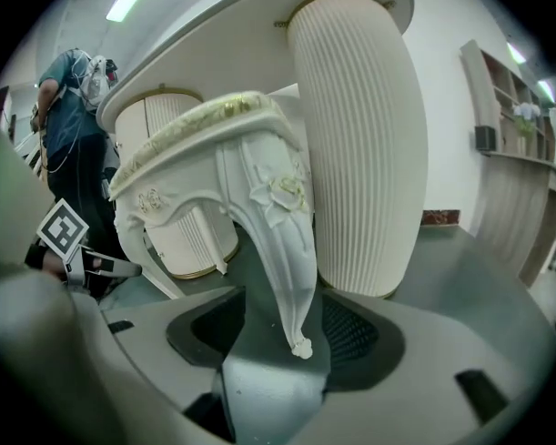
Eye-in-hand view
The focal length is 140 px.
### Does pixel [197, 182] lie beyond 6.7 cm of the camera?
1) No
2) Yes
2) Yes

### Using depth, how far is pixel [230, 225] from pixel [283, 206]?
1) 44.3 cm
2) 88.3 cm
1) 44.3 cm

### Next, the distance between pixel [268, 104] and pixel [197, 182].
1) 15.4 cm
2) 8.5 cm
3) 4.7 cm
2) 8.5 cm

### 100 cm — is pixel [194, 259] closer than that to the camera?
1) Yes
2) No
1) Yes

### the depth at pixel [187, 244]?
1) 90.4 cm
2) 44.1 cm
3) 63.1 cm
4) 129.4 cm
2) 44.1 cm

### camera distance: pixel [268, 104] less than pixel [230, 225]?
1) No
2) Yes
2) Yes

### For this image, determine the depth of pixel [192, 148].
1) 9.2 cm
2) 4.7 cm
1) 9.2 cm

